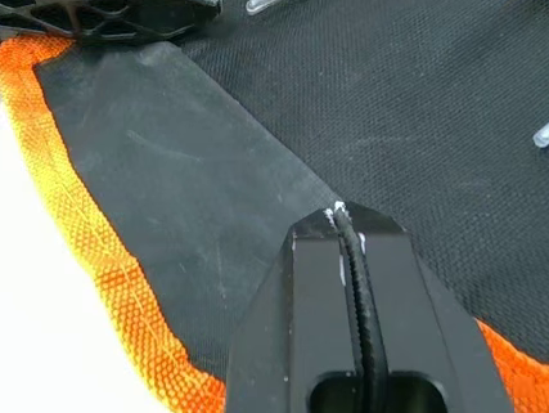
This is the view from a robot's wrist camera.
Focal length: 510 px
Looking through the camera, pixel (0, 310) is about 12.0 cm away.
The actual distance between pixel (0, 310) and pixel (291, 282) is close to 8.5 cm.
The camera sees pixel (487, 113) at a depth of 11.7 cm.
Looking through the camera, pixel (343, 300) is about 6.6 cm away.
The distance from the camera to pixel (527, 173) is 10.6 cm.
